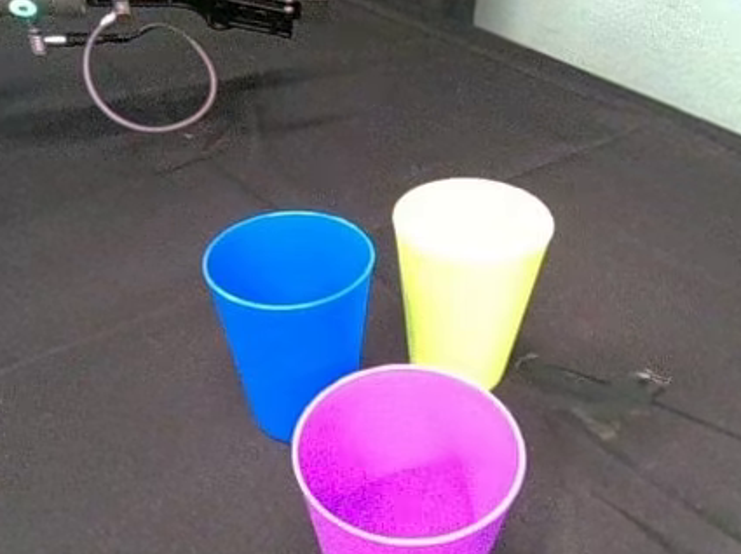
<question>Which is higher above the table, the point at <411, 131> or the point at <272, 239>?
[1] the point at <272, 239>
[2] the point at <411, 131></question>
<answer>[1] the point at <272, 239></answer>
